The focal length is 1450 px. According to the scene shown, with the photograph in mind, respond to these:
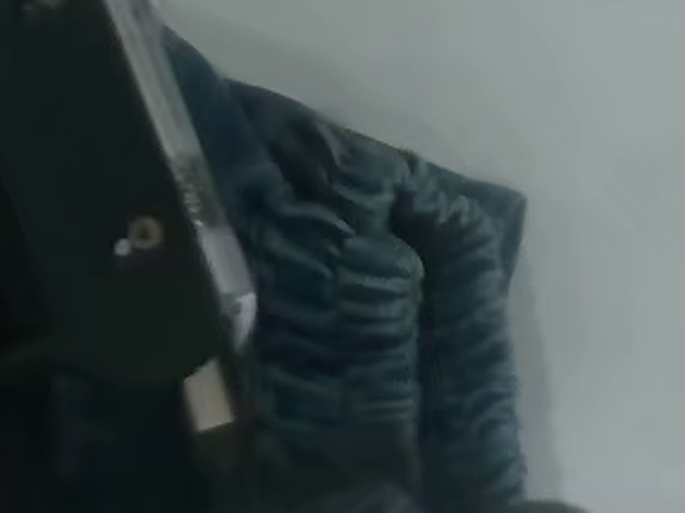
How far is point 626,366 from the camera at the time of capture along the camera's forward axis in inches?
15.91

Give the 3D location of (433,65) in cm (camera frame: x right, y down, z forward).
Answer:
(2.7, -5.7, 43.0)

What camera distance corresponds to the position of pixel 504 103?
0.42 metres

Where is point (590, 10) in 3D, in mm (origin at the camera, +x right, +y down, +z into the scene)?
(73, -73, 423)

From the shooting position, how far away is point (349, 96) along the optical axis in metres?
0.43

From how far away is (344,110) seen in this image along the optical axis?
43.1cm

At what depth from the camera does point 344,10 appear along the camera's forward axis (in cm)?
43.7

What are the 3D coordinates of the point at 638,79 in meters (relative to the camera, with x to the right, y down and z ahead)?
(0.086, -0.051, 0.417)

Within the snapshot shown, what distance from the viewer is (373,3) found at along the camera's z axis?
17.14 inches

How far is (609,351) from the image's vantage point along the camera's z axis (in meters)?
0.41

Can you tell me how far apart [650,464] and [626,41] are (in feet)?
0.40

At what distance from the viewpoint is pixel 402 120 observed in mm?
428

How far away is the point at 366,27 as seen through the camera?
1.427 feet
